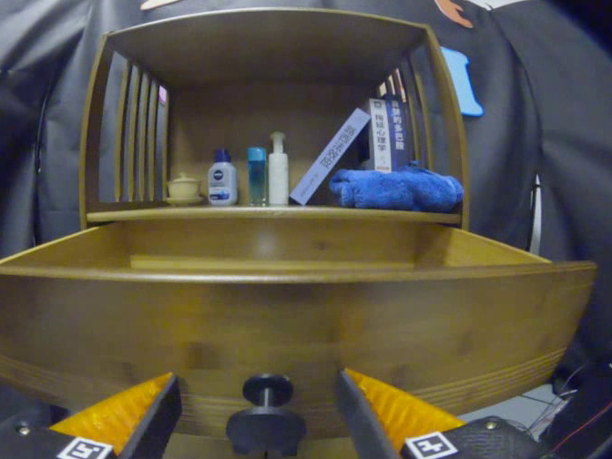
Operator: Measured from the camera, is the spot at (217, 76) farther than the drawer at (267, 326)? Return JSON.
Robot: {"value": true}
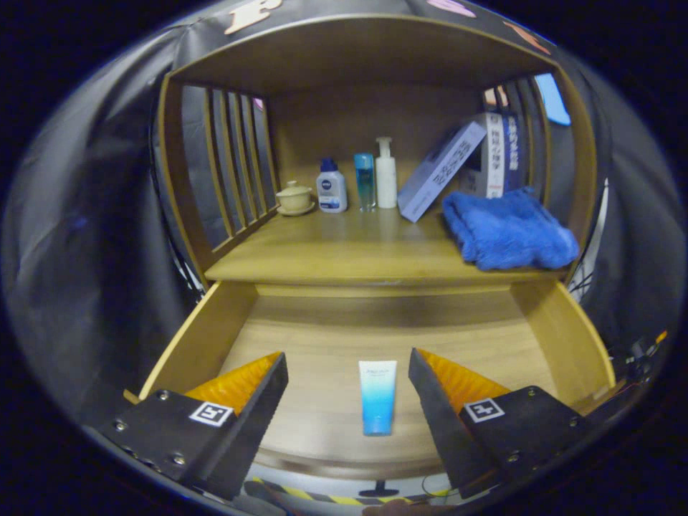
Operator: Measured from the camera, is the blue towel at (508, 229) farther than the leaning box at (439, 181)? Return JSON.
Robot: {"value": false}
